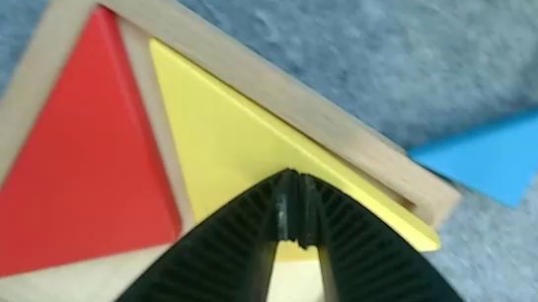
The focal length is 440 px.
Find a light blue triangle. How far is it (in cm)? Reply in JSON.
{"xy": [499, 152], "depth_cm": 12.3}
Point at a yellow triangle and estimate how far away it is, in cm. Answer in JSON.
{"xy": [222, 133], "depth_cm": 12.0}
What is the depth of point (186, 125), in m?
0.120
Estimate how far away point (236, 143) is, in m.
0.121
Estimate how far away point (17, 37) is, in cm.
12.2
